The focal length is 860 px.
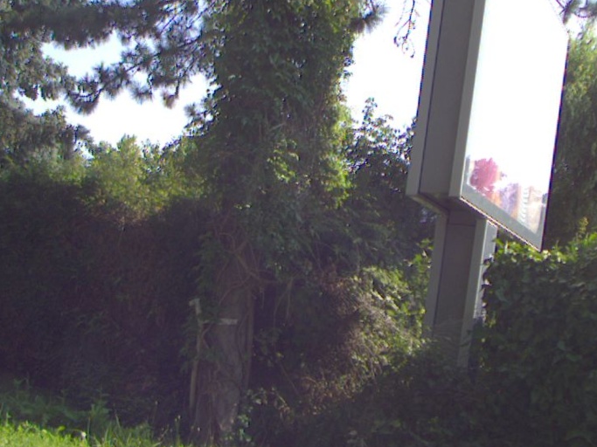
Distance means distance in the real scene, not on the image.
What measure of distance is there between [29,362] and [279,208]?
4582 millimetres

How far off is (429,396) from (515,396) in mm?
820

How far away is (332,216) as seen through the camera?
29.6 ft

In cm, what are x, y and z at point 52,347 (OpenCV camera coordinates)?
(-308, 149, 1057)

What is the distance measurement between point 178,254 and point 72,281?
1.78 m

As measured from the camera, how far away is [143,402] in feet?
29.3

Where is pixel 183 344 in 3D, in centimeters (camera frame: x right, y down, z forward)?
(-129, 129, 948)

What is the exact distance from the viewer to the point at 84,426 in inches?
312

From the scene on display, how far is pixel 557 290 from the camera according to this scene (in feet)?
24.5

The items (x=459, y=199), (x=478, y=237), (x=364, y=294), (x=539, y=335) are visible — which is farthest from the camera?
(x=478, y=237)

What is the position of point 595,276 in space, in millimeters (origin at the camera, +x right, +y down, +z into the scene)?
(2452, 432, 7292)

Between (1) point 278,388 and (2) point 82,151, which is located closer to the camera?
(1) point 278,388

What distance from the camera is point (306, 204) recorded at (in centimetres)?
889

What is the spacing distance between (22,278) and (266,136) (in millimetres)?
4336

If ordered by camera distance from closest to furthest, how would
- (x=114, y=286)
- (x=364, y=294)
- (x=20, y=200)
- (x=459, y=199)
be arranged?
(x=364, y=294), (x=459, y=199), (x=114, y=286), (x=20, y=200)

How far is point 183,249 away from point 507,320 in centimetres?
373

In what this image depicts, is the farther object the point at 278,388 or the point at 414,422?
the point at 278,388

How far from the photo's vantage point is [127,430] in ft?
25.7

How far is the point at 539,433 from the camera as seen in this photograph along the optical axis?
737 cm

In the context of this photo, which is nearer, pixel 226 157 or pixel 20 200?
pixel 226 157

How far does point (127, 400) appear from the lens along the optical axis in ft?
29.4

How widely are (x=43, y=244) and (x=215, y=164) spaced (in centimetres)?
330

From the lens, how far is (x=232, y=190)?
8.37 metres
